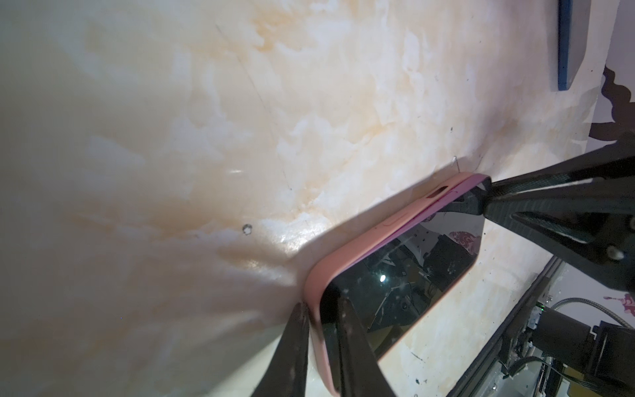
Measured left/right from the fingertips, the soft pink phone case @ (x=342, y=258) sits 1.0 centimeters to the right.
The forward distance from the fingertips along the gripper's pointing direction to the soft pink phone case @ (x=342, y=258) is 1.3 centimeters.
